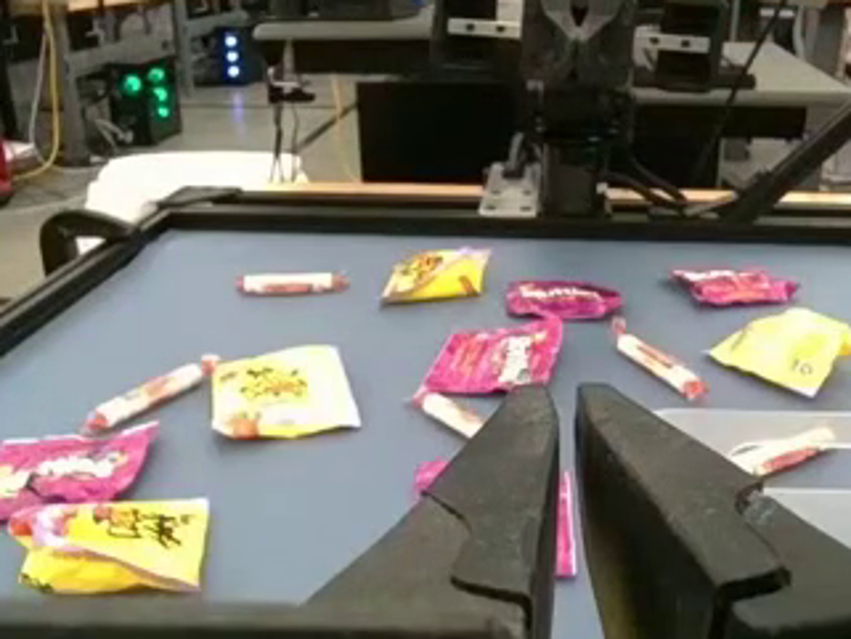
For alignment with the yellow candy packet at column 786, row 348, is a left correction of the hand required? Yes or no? no
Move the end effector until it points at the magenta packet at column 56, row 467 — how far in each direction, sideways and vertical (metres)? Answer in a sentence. You'd go 0.213 meters to the left and 0.162 meters down.
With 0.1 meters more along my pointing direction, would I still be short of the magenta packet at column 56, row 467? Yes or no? yes
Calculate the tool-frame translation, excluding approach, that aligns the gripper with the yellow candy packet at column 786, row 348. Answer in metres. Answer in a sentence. The sideways and vertical offset from the gripper's axis to the yellow candy packet at column 786, row 348 is 0.166 meters to the right and 0.150 meters down.
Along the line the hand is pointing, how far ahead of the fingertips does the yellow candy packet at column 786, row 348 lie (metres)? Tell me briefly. The yellow candy packet at column 786, row 348: 0.367 meters.
